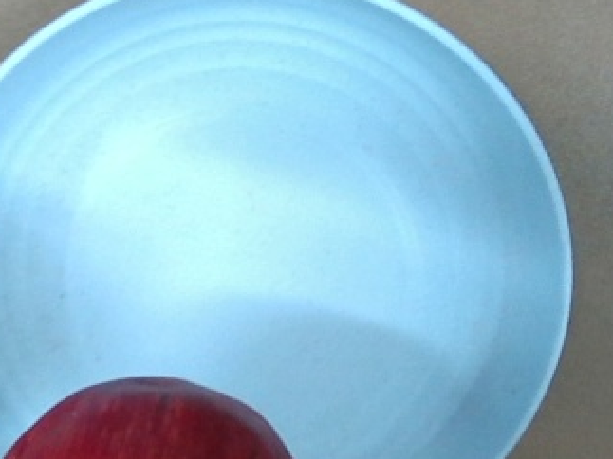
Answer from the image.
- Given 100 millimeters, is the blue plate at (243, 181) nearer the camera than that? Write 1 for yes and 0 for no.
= 0
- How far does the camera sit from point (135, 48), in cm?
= 21.3
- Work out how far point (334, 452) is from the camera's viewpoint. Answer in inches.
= 10.2
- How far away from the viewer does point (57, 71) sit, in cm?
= 20.9
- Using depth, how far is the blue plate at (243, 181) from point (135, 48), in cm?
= 5.1
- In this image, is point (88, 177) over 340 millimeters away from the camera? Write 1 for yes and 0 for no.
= 0
